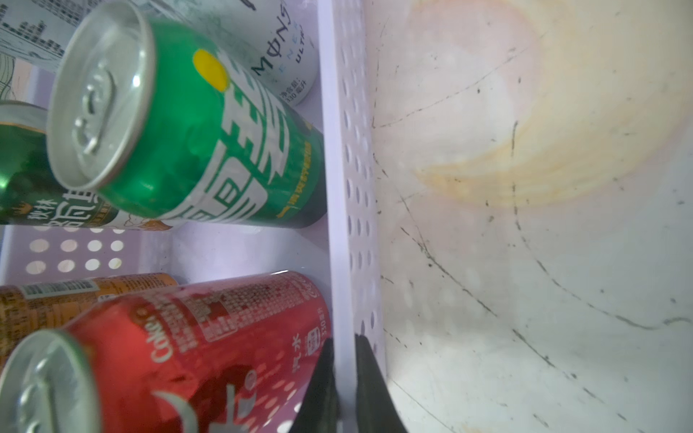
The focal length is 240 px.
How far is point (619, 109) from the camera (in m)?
0.116
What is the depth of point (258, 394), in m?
0.098
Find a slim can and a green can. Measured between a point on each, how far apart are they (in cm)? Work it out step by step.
Slim can: at (78, 211), depth: about 15.2 cm
Green can: at (169, 131), depth: about 7.4 cm
Gap in the image plane: about 11.6 cm
Depth gap = 15.2 - 7.4 = 7.8 cm
Distance = sqrt(gap in the image plane^2 + depth gap^2) = sqrt(11.6^2 + 7.8^2) = 14.0 cm
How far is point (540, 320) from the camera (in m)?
0.118
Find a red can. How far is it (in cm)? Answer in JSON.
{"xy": [143, 357], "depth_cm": 7.3}
